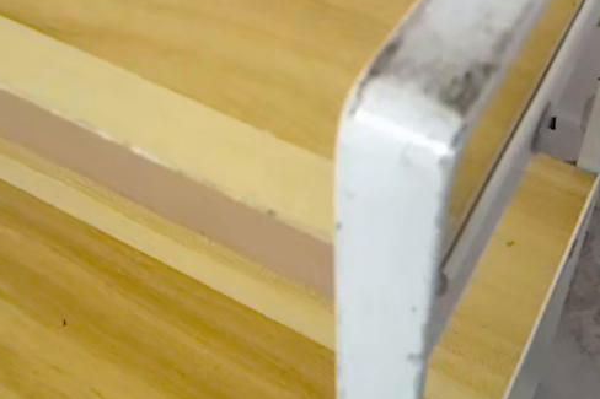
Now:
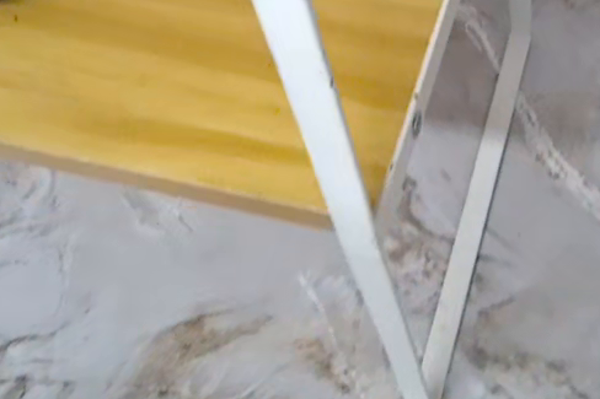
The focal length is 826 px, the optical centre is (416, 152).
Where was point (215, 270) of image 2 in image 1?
out of view
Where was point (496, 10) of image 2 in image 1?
hidden
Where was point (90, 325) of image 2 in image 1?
out of view
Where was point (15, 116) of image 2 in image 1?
out of view
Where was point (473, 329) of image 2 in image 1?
out of view
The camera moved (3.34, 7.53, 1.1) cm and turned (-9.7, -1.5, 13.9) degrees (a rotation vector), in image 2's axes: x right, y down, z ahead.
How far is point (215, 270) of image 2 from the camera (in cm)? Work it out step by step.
In image 1: out of view, so can't triangulate
Depth by eye ~ 40.5 cm
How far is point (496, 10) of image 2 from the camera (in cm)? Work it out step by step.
In image 1: hidden, so can't triangulate
Depth by eye ~ 47.2 cm
